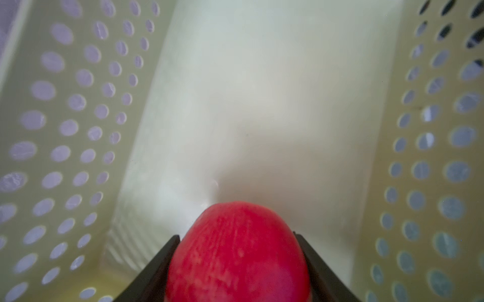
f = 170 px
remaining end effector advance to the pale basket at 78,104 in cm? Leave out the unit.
3.9
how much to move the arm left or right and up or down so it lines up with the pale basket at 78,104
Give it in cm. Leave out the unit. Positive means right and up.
[-9.7, 6.4]
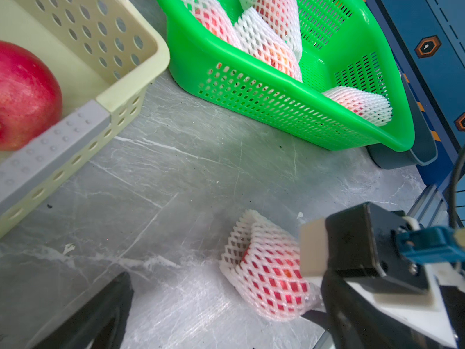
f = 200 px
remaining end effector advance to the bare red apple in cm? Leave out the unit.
4.8
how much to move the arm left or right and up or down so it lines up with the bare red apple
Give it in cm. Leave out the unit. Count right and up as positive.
[-12.1, 7.7]
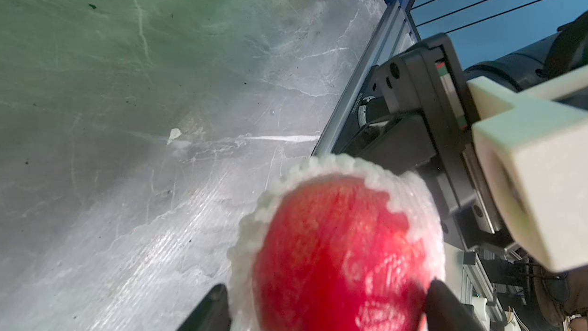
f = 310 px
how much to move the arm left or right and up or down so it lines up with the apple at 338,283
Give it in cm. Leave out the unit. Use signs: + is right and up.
[0.2, 0.8]
